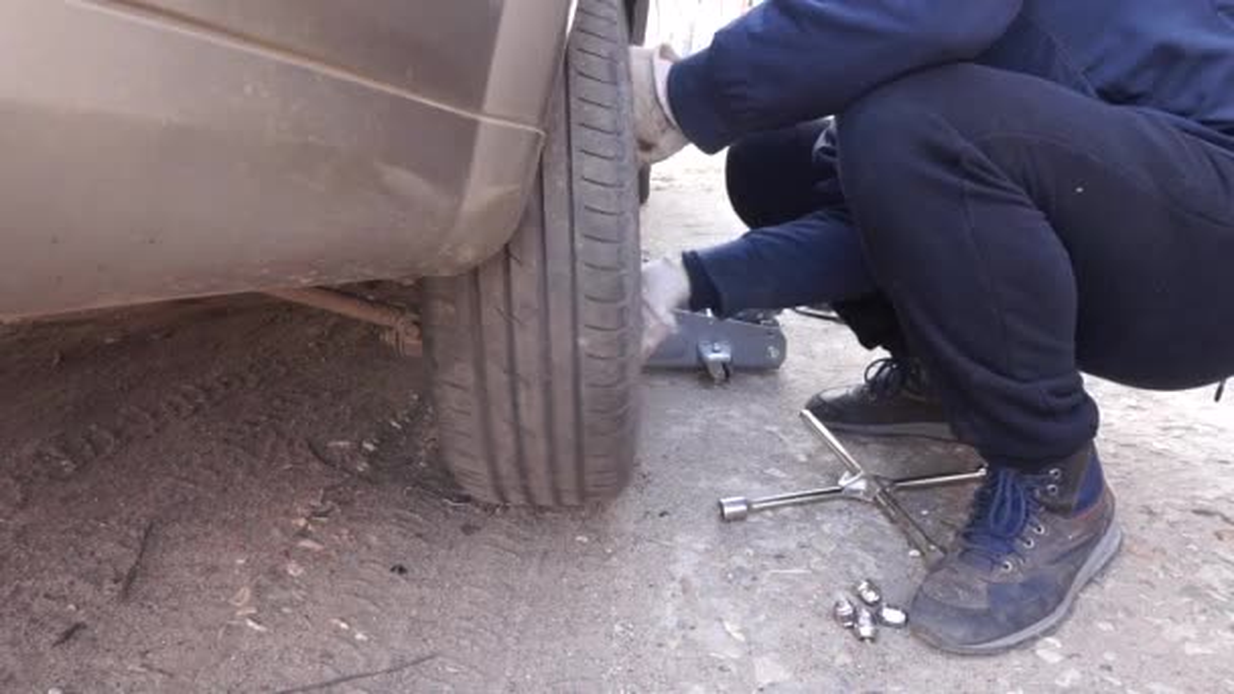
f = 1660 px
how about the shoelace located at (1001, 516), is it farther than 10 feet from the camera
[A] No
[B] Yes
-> [A] No
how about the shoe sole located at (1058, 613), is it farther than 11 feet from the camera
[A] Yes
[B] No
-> [B] No
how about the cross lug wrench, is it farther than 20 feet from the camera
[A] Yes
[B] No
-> [B] No
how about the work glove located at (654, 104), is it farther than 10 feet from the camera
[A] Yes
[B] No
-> [B] No
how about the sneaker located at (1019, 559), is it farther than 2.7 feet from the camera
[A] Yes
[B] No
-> [A] Yes
